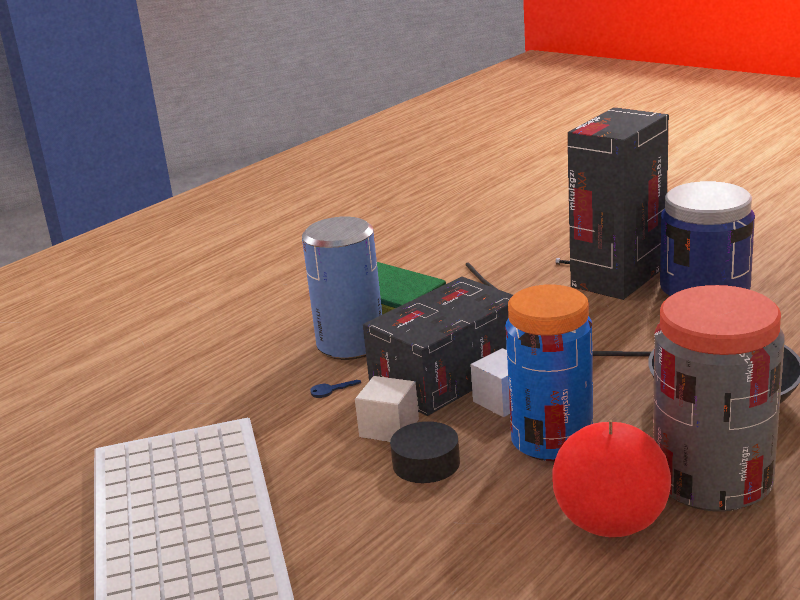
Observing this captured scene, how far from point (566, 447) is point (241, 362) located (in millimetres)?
395

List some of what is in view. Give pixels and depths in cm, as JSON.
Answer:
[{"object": "jar", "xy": [548, 368], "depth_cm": 82.4}]

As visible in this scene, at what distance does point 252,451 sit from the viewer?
0.891 m

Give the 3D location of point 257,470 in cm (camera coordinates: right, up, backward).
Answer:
(-11.1, -13.3, -86.6)

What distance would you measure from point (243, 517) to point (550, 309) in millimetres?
272

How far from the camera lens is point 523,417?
855 mm

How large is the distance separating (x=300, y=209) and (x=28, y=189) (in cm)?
304.3

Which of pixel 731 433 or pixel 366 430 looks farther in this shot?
pixel 366 430

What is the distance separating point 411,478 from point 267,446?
137 millimetres

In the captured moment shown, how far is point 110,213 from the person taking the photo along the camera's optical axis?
3.672m

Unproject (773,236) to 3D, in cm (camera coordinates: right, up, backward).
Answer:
(40.9, 7.0, -121.4)

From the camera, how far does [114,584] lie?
0.752 m

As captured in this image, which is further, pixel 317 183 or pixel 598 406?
pixel 317 183

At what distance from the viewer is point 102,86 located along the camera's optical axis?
3539 mm

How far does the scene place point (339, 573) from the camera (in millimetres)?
769

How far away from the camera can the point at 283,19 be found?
4338mm

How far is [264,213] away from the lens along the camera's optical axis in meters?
1.413

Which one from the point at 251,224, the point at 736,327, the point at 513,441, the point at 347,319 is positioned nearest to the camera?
the point at 736,327
